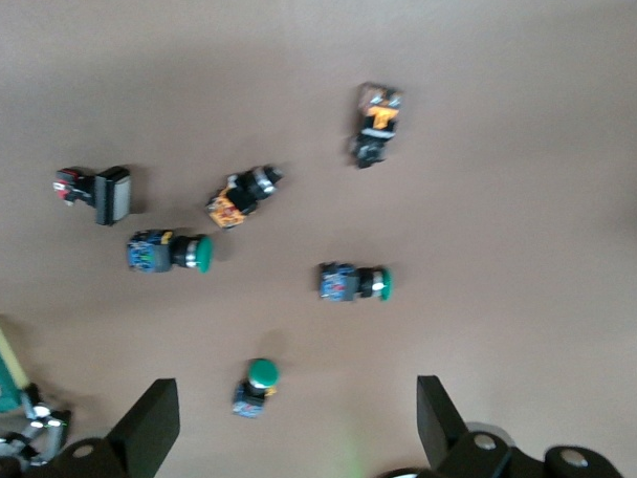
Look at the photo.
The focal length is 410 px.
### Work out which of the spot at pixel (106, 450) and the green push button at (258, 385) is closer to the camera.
The spot at pixel (106, 450)

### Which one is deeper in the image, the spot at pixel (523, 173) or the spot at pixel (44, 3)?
The spot at pixel (523, 173)

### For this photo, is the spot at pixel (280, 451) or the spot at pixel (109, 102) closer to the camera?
The spot at pixel (109, 102)

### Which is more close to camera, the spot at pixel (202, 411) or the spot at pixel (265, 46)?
The spot at pixel (265, 46)

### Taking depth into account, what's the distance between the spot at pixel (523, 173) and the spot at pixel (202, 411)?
19.7 inches

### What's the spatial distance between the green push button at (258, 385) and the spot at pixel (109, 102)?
13.7 inches

